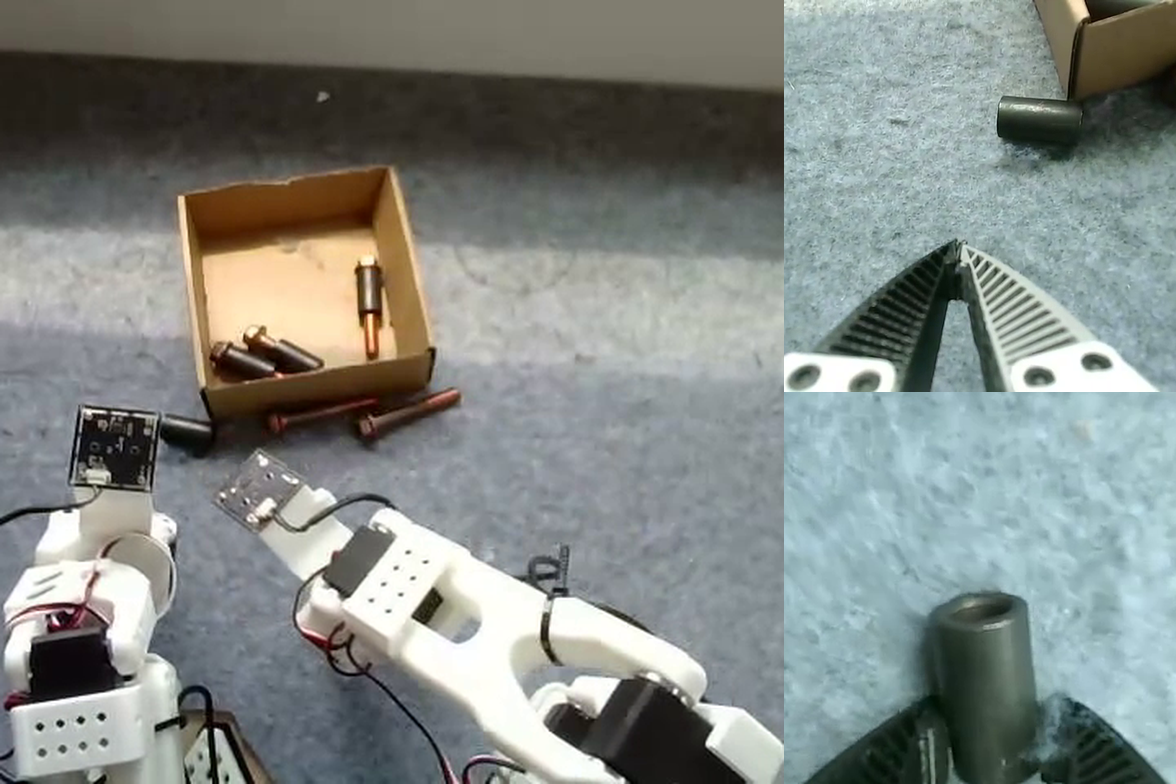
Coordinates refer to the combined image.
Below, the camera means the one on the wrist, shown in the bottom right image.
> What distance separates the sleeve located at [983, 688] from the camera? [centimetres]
10.2 cm.
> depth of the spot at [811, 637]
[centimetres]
11.4 cm.
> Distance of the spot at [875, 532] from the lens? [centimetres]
10.6 cm.
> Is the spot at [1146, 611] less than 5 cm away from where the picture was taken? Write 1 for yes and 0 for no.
0
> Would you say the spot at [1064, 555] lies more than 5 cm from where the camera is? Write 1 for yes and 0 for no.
1
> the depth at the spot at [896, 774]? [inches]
3.9 in.
